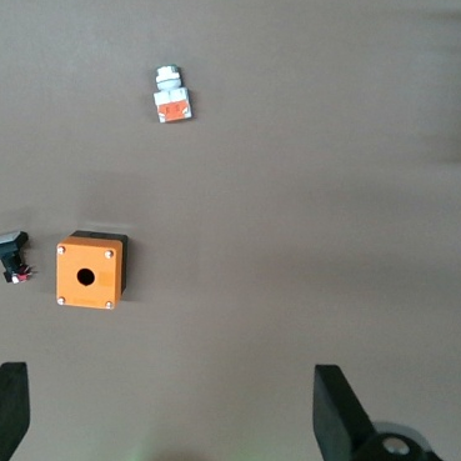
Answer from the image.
gap fingertips the orange box at (90, 259): 42.2 cm
